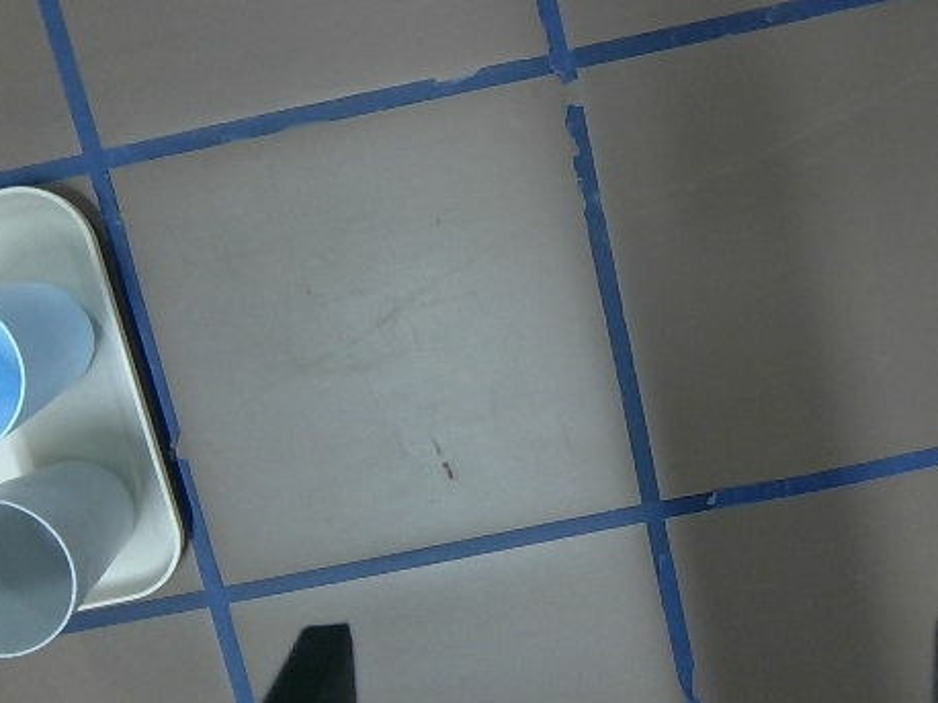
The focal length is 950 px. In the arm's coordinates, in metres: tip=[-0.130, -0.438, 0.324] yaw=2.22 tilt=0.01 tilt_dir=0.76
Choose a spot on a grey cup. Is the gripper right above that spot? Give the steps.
Grey cup: pixel (9, 562)
Spot straight below the gripper: (593, 331)
Offset right in the picture ≈ -0.295 m
Offset up in the picture ≈ -0.105 m
Picture right, in the arm's axes = (cos(yaw), sin(yaw)) = (cos(2.22), sin(2.22)) = (-0.605, 0.797)
Picture up, in the arm's axes = (-sin(yaw), cos(yaw)) = (-0.797, -0.605)
Move = offset right · picture right + offset up · picture up = -0.295 · (-0.605, 0.797) + (-0.105) · (-0.797, -0.605) = (0.262, -0.172) m
Goal = tip + move = (-0.130, -0.438) + (0.262, -0.172) = (0.132, -0.610) m
Distance to move = √(0.262² + (-0.172)²) = 0.313 m
Lined up (within 0.02 m)? 0.313 ≥ 0.02, so no
